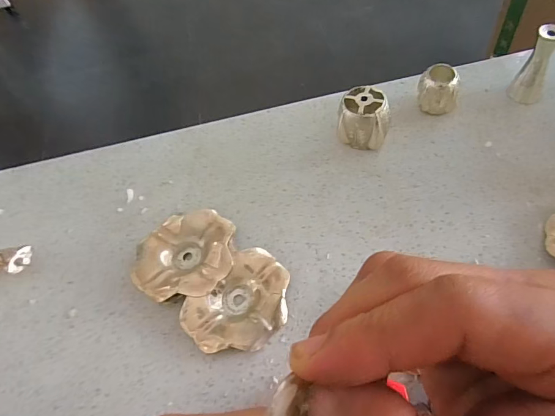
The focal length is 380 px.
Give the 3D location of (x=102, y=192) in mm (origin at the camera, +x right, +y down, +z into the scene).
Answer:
(-134, -12, 321)

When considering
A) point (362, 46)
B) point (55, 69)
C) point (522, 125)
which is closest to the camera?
point (522, 125)

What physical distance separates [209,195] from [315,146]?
93mm

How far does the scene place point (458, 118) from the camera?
300 millimetres

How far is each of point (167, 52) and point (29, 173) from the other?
5.984 feet

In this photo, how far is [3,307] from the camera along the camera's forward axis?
27.9cm

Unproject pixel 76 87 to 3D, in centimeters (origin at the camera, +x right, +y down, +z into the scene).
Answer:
(-89.4, -54.6, 189.4)

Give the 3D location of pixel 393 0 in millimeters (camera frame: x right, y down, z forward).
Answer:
(638, -1134, 2041)

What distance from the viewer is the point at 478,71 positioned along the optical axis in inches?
12.82

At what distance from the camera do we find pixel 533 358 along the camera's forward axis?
77 mm

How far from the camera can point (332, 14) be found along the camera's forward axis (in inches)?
79.79

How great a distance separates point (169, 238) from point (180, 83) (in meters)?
1.666

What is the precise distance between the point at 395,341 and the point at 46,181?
0.337 metres

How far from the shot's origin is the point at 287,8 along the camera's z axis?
208.0 cm

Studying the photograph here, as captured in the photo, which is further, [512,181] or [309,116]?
[309,116]

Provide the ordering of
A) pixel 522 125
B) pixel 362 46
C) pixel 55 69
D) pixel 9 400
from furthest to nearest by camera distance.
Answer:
pixel 55 69 > pixel 362 46 > pixel 522 125 > pixel 9 400

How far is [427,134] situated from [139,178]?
0.234 metres

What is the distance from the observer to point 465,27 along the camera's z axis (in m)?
1.653

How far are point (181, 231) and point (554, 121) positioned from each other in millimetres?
304

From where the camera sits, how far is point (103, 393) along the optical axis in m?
0.233

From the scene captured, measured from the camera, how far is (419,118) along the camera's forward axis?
1.008 feet
